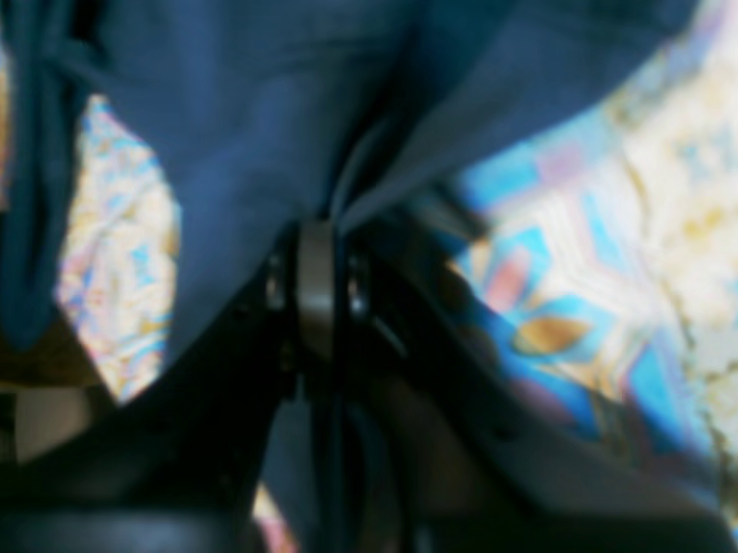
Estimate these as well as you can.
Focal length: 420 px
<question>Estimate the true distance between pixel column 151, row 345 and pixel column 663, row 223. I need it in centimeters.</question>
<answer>23cm</answer>
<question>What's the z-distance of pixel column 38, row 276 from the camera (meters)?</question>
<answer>0.28m</answer>
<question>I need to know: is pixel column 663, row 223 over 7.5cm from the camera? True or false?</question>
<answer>True</answer>
